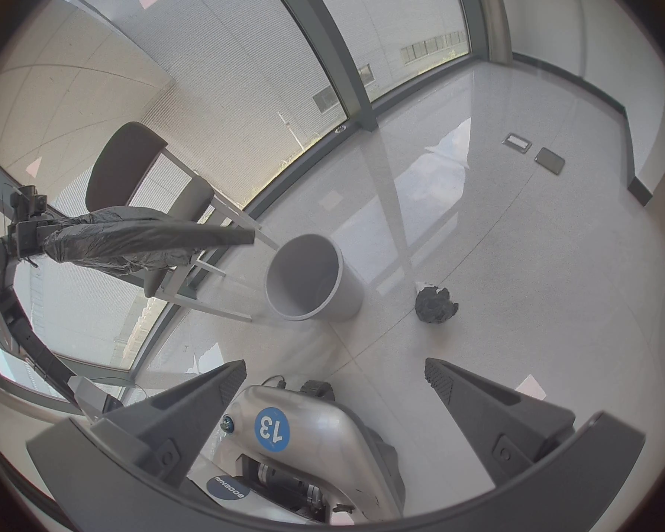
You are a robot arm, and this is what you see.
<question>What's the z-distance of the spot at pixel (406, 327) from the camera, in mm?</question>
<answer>528mm.</answer>
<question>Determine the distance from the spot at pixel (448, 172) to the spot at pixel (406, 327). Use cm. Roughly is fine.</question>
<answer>61cm.</answer>
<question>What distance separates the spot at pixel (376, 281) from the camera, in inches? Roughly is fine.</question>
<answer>25in.</answer>
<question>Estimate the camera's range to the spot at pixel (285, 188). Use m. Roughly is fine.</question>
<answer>1.02m.</answer>
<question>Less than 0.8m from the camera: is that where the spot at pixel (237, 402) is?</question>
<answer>Yes.</answer>
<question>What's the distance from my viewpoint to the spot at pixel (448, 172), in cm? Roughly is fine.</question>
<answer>65cm.</answer>
